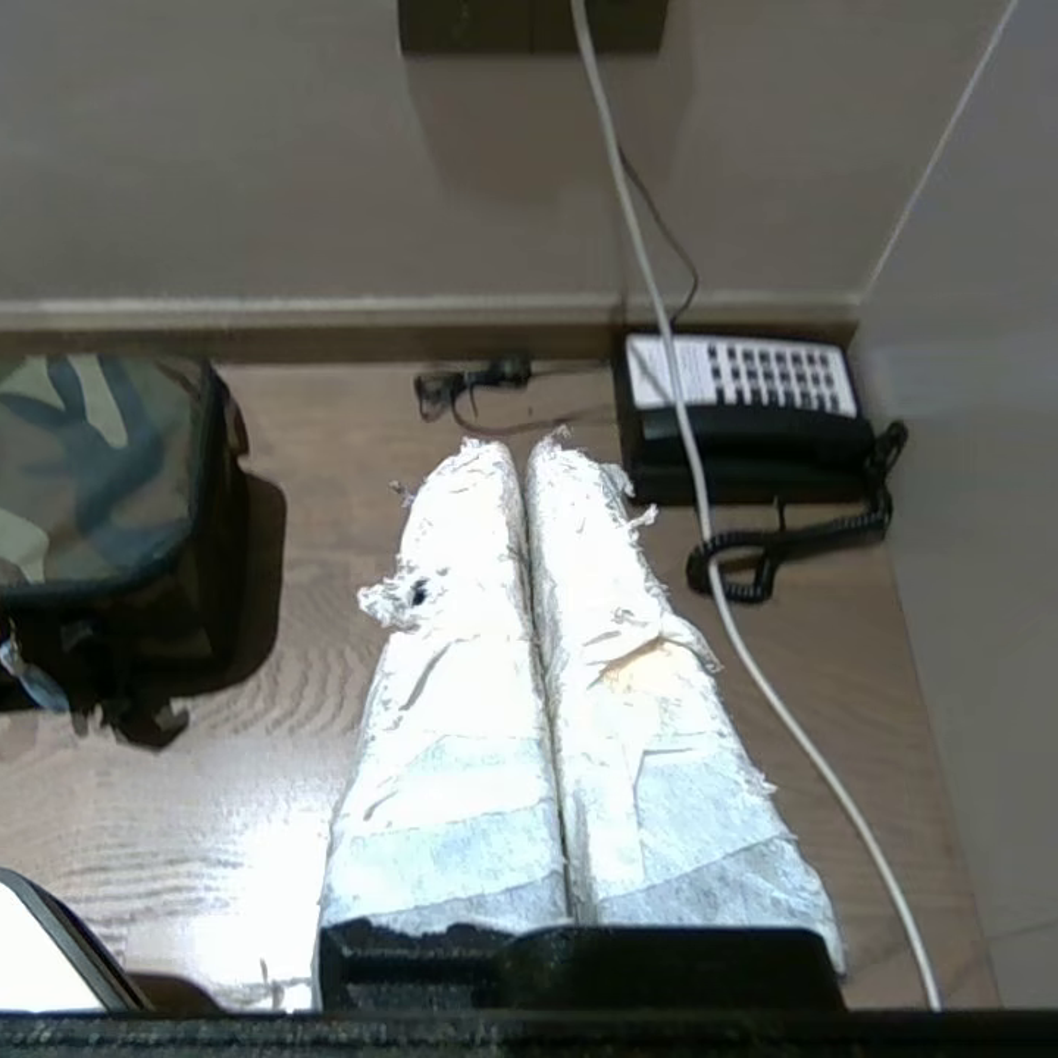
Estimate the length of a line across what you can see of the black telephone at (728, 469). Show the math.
True span ≈ 21.9 cm
Edge pixels: (625, 467), (888, 473)
Span in pixels = √((888 − 625)² + (473 − 467)²) = 263 px
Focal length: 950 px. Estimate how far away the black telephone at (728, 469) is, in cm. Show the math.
Distance = focal length × true span ÷ span in pixels = 950 × 21.9 ÷ 263 = 79.1 cm
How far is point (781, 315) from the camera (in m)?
0.86
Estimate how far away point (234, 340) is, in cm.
88.7
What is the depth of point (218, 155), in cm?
71.5
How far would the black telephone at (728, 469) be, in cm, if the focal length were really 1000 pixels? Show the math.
Distance = focal length × true span ÷ span in pixels = 1000 × 21.9 ÷ 263 = 83.3 cm
